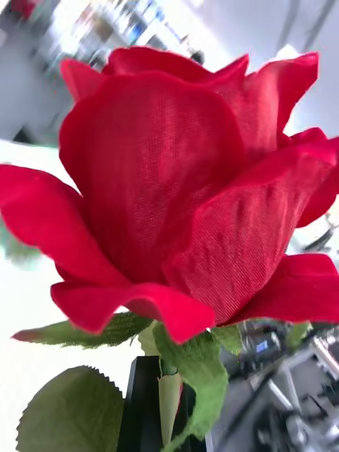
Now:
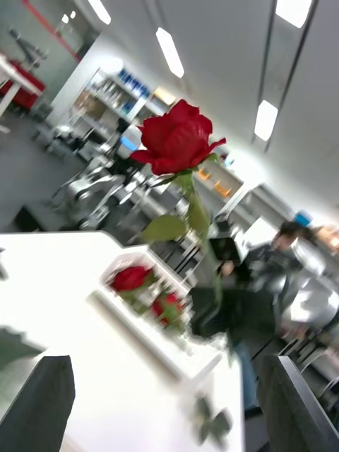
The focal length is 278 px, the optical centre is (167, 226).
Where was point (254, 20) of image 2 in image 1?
out of view
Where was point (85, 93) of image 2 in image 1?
[90, 8]
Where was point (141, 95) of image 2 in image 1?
[153, 20]
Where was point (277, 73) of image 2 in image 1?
[305, 16]
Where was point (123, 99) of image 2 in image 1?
[132, 23]
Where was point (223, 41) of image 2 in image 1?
out of view
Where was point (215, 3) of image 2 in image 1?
out of view
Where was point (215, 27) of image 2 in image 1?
out of view
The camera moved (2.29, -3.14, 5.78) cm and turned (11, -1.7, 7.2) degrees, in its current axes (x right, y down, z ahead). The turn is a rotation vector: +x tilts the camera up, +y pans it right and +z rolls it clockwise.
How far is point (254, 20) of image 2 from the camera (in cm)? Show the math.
In image 1: out of view, so can't triangulate
Depth ~ 290.6 cm
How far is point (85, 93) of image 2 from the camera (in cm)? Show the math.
In image 1: (90, 8)
Lens distortion: too large to triangulate
Depth ~ 589.7 cm
